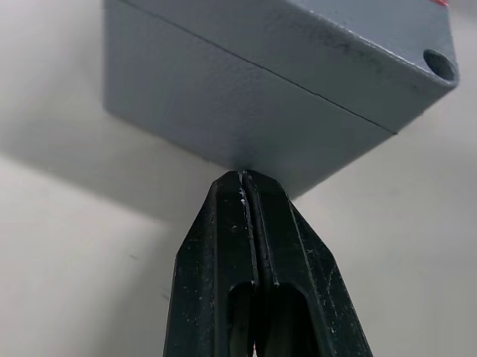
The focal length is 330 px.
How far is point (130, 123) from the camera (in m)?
0.106
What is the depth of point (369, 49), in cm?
5.9
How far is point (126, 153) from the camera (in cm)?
10.1
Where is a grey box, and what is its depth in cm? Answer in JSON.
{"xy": [277, 64], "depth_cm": 6.7}
